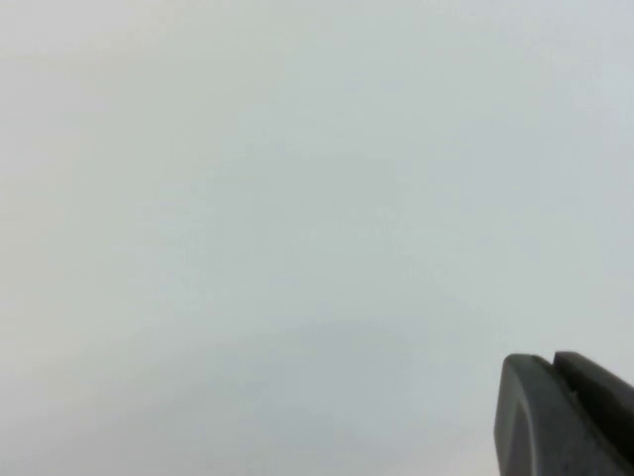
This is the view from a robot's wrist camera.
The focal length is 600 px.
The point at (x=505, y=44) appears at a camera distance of 0.328 m.
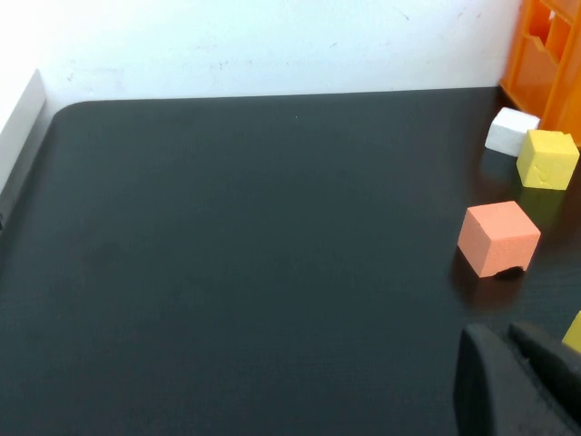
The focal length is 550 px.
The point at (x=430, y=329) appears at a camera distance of 0.355 m.
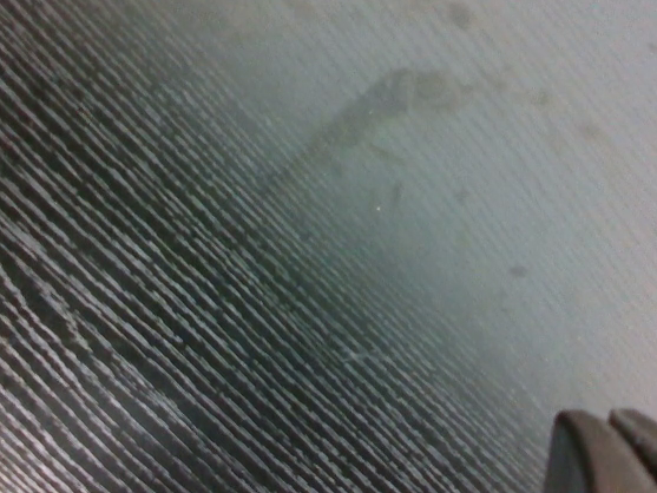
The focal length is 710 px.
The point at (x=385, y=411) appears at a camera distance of 0.278 m.
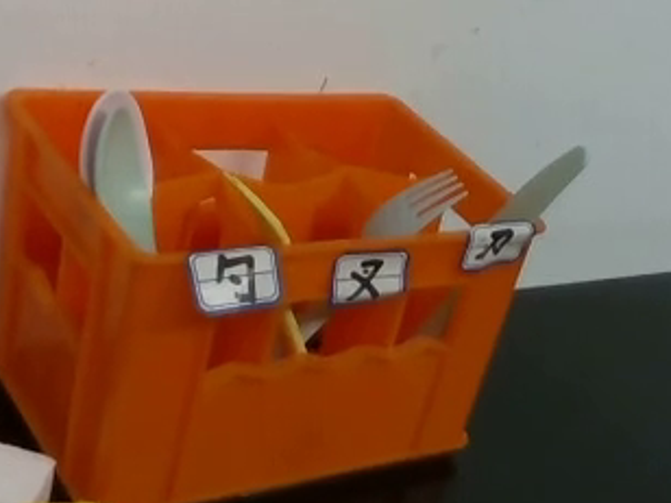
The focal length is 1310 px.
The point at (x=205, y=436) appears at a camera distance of 0.552 m.
